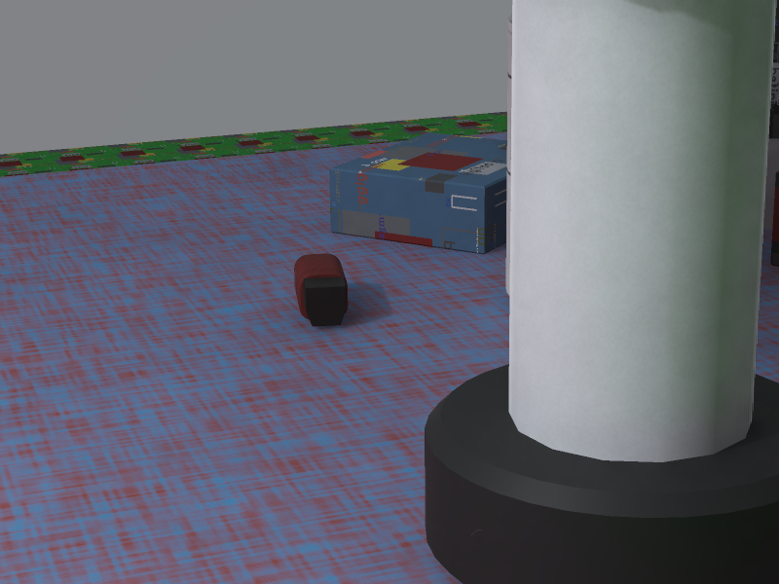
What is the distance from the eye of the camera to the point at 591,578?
0.354 m

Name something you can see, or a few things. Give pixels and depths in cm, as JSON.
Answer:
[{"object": "box", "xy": [426, 194], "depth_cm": 66.7}]

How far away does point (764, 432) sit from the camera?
0.382 meters

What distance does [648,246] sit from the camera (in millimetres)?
351

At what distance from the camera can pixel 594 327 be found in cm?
36.0

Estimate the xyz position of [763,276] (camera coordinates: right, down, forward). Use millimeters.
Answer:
(147, -6, 626)

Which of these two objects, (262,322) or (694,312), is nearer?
(694,312)

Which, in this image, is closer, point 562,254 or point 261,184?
point 562,254

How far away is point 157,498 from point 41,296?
0.201 metres

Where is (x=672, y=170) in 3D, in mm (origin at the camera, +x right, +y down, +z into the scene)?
(61, -26, 346)

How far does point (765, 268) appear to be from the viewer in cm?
63.7

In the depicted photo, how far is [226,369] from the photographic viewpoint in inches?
20.96

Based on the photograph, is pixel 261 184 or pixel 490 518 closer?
pixel 490 518

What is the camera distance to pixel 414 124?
550.0 cm

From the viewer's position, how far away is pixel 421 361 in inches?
21.14

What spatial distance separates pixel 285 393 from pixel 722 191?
199 millimetres

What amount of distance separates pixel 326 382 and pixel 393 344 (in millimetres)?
43
